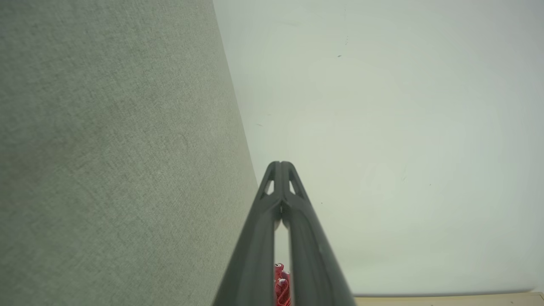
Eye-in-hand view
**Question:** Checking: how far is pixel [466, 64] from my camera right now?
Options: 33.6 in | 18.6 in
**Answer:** 18.6 in

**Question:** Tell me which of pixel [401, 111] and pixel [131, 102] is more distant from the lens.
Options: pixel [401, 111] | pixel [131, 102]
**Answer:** pixel [401, 111]

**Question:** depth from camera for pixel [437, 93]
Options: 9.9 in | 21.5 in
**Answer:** 21.5 in

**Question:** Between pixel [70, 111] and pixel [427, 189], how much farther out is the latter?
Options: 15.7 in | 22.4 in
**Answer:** 22.4 in

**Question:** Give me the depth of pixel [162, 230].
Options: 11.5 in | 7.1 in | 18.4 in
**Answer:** 7.1 in

